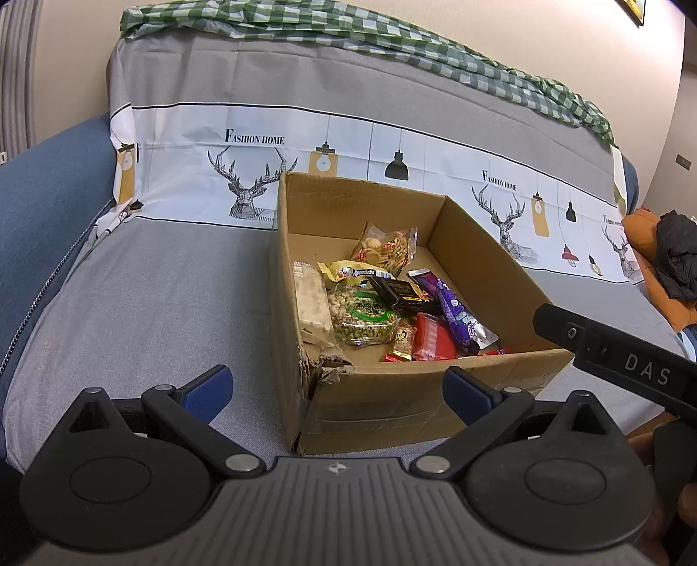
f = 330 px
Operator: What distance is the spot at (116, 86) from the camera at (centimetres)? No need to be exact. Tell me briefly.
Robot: The depth of the spot at (116, 86) is 43 cm.
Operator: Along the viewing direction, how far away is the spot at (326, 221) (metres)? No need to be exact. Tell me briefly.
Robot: From where the picture was taken, the spot at (326, 221) is about 0.51 m away.
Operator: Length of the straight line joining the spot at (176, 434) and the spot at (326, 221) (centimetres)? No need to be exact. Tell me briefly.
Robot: As the crow flies, the spot at (176, 434) to the spot at (326, 221) is 46 cm.
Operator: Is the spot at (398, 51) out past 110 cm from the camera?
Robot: no
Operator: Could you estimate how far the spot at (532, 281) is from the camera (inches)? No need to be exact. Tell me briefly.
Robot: The depth of the spot at (532, 281) is 13 in.
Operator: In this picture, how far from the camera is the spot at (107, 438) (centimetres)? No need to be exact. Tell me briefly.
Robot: From where the picture was taken, the spot at (107, 438) is about 6 cm away.
